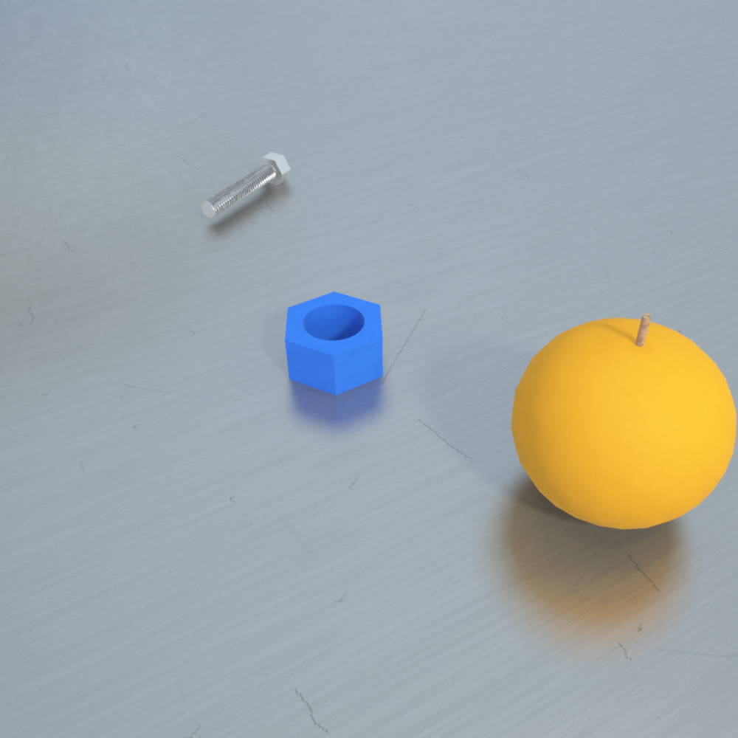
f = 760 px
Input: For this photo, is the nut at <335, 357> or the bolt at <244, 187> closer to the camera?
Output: The nut
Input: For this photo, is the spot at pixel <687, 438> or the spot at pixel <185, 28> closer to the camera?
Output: The spot at pixel <687, 438>
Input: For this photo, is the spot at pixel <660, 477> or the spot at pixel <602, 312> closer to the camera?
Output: The spot at pixel <660, 477>
